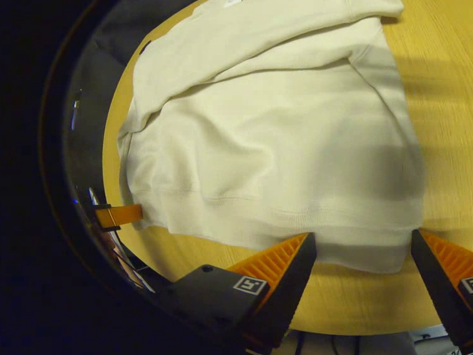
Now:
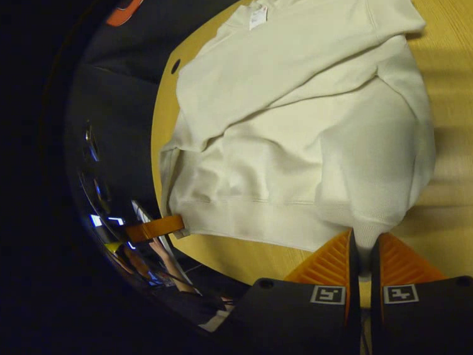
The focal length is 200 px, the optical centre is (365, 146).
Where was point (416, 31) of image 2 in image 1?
[392, 14]
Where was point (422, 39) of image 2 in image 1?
[399, 26]
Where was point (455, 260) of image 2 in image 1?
hidden
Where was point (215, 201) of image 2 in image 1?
[152, 190]
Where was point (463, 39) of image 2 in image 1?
[443, 28]
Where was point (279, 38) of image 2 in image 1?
[247, 14]
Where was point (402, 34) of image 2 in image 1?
[378, 17]
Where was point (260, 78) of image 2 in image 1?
[214, 50]
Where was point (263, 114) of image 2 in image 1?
[207, 88]
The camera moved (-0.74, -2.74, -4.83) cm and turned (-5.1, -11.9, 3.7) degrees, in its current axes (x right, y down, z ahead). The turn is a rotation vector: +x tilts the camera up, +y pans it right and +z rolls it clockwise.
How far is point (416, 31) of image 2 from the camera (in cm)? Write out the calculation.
In image 1: (392, 14)
Lens distortion: too large to triangulate
Depth by eye ≈ 20.4 cm
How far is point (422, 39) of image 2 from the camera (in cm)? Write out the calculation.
In image 1: (399, 26)
Lens distortion: too large to triangulate
Depth by eye ≈ 21.1 cm
